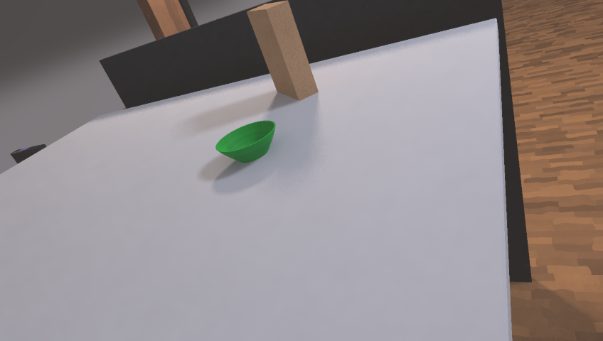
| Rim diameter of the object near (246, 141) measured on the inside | 8 cm |
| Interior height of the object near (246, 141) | 3 cm |
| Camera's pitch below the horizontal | 26° |
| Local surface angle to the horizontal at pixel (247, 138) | 53° |
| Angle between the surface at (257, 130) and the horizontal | 55° |
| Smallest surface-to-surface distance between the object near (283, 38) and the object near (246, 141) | 13 cm |
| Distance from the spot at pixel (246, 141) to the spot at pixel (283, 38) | 19 cm |
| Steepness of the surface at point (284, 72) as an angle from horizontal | 89° |
